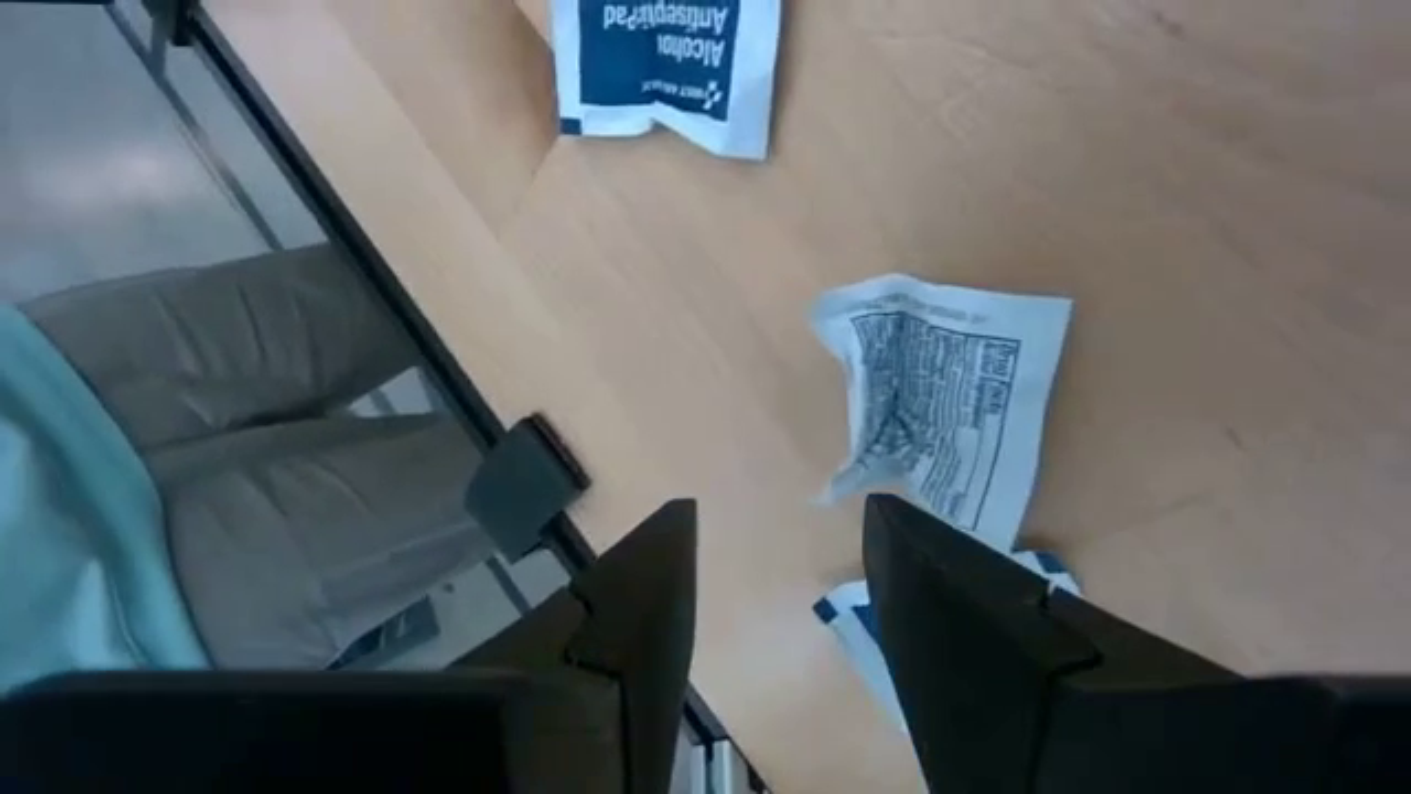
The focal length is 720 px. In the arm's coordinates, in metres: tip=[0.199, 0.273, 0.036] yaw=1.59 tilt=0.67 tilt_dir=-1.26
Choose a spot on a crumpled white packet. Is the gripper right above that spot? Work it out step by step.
Crumpled white packet: at (949, 420)
Spot straight below the gripper: (850, 449)
Offset right in the image ≈ 0.015 m
Offset up in the image ≈ 0.011 m
Image right, in the arm's axes = (cos(yaw), sin(yaw)) = (cos(1.59), sin(1.59)) = (-0.019, 1.000)
Image up, in the arm's axes = (-sin(yaw), cos(yaw)) = (-1.000, -0.019)
Move = offset right · image right + offset up · image up = 0.015 · (-0.019, 1.000) + 0.011 · (-1.000, -0.019) = (-0.011, 0.015) m
Target = tip + move = (0.199, 0.273) + (-0.011, 0.015) = (0.188, 0.288) m
Distance to move = √((-0.011)² + 0.015²) = 0.019 m
Lined up (within 0.02 m)? 0.019 < 0.02, so yes
